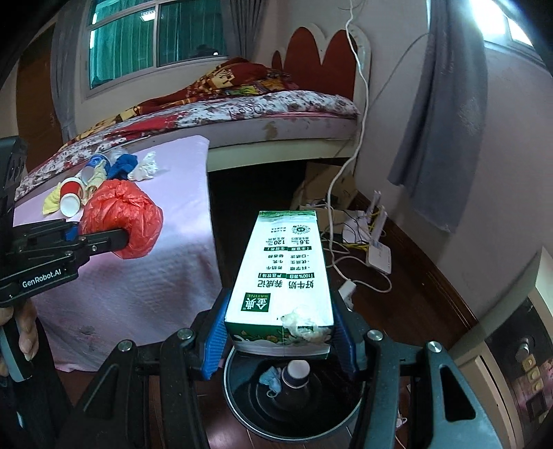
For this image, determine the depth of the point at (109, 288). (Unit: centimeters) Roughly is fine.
24

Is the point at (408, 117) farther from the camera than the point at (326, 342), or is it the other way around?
point at (408, 117)

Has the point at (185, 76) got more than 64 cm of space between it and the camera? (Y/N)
Y.

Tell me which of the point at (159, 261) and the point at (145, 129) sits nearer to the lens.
point at (159, 261)

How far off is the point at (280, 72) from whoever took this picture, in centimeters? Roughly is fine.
127

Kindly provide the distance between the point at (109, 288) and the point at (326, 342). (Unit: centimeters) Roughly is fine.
32

